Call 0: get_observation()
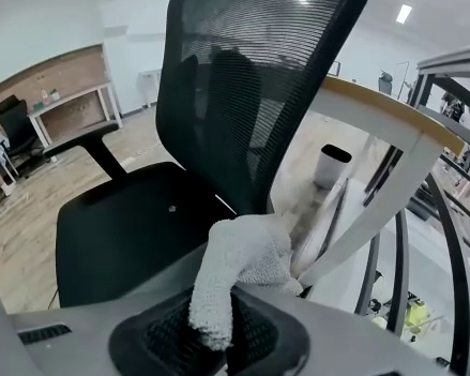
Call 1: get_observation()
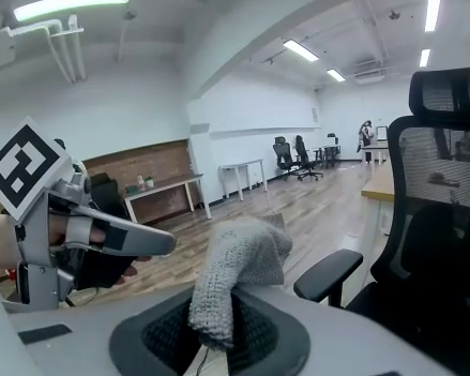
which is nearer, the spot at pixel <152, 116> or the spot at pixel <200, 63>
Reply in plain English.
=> Looking at the spot at pixel <152, 116> and the spot at pixel <200, 63>, the camera sits closer to the spot at pixel <200, 63>.
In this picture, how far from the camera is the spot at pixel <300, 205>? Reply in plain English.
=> The picture puts the spot at pixel <300, 205> at a depth of 2.427 m.
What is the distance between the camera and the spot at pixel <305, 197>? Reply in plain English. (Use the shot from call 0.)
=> Relative to the camera, the spot at pixel <305, 197> sits at a depth of 1.085 m.
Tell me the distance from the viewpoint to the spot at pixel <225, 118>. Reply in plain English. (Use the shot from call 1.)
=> Relative to the camera, the spot at pixel <225, 118> sits at a depth of 3.229 m.
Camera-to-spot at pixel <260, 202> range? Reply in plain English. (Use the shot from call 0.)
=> From the lens, the spot at pixel <260, 202> is about 0.245 m away.
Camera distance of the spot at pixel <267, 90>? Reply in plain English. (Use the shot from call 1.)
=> The picture puts the spot at pixel <267, 90> at a depth of 3.907 m.
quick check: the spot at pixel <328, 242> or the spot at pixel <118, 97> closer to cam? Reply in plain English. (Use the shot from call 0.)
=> Looking at the spot at pixel <328, 242> and the spot at pixel <118, 97>, the camera sits closer to the spot at pixel <328, 242>.
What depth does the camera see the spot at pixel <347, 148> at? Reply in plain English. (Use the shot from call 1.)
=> The camera sees the spot at pixel <347, 148> at a depth of 4.945 m.
